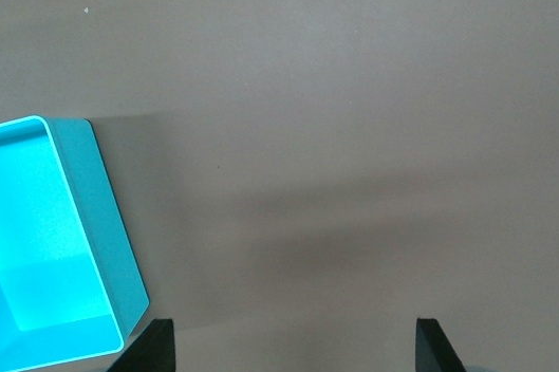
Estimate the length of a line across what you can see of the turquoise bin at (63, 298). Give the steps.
Physical size ≈ 32.8 cm
Edge pixels: (64, 118), (64, 361)
Size in the image = 361 - 118 = 243 px
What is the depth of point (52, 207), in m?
0.603
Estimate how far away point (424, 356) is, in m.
0.139
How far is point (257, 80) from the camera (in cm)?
56.6
